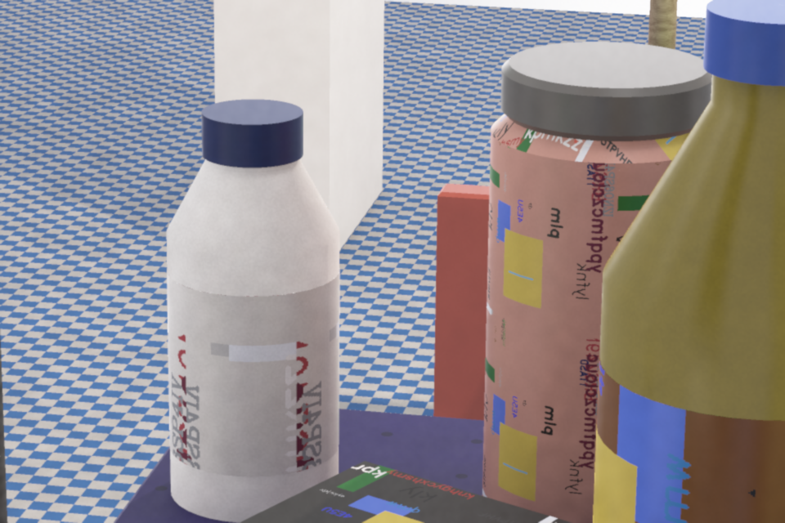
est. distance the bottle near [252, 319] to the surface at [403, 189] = 3.21 m
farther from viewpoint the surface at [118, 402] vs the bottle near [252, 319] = The surface at [118, 402]
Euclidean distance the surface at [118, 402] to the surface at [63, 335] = 0.26 m
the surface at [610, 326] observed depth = 0.55 m
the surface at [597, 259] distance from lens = 0.70 m
